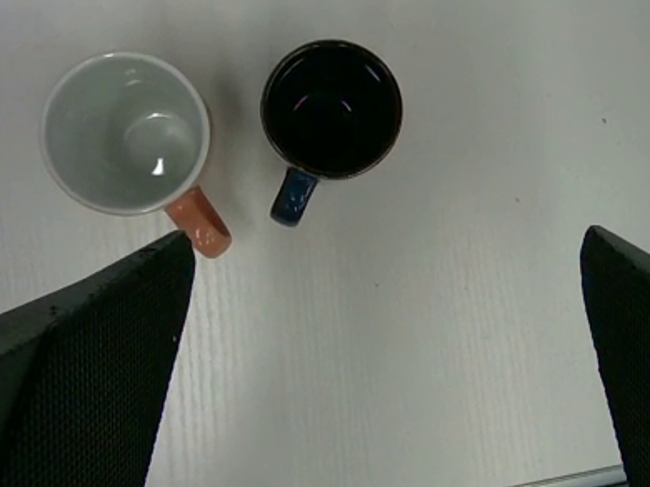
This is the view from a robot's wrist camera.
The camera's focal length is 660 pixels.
If you edit the photo so the dark blue mug near x=334, y=99 and the salmon-orange mug near x=125, y=124 trade places, would the dark blue mug near x=334, y=99 then be on the right or left of the salmon-orange mug near x=125, y=124?
[a] right [b] left
Answer:
[b] left
Is it true that the salmon-orange mug near x=125, y=124 is anywhere but the right half of the image?
[a] no [b] yes
Answer:
[b] yes
